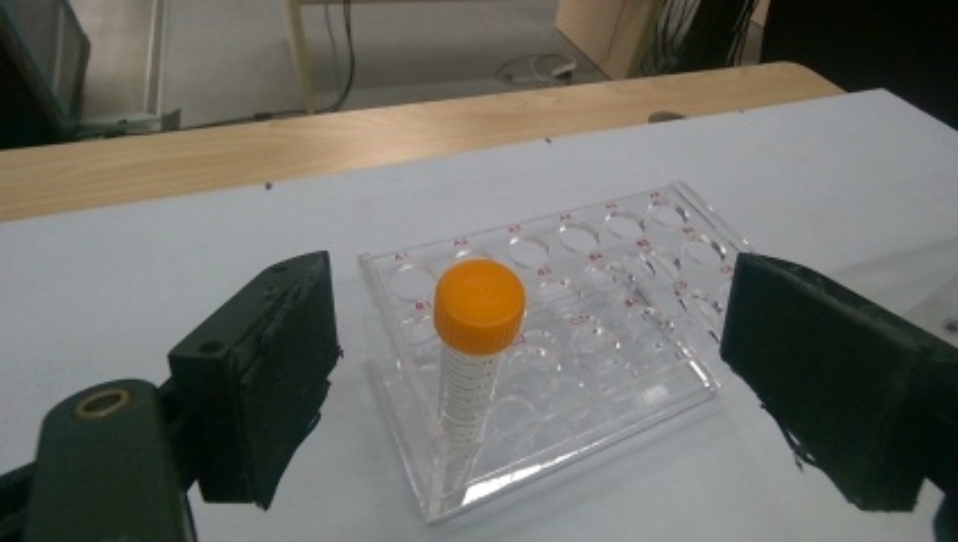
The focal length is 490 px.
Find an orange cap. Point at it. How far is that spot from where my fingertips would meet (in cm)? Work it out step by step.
Where the fingertips would meet: at (522, 280), depth ~ 11.2 cm
Orange cap: at (480, 292), depth ~ 11.2 cm
Ahead = object depth - fingertip depth = 11.2 - 11.2 = 0.0 cm
Right of the fingertips ~ -1.0 cm
Down from the fingertips ~ 0.3 cm
Straight-line distance = sqrt(ahead**2 + right**2 + down**2) = sqrt(0.0**2 + (-1.0)**2 + 0.3**2) = 1.0 cm
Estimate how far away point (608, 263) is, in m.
0.194
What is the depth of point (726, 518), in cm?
20.4
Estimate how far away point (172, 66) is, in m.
1.677
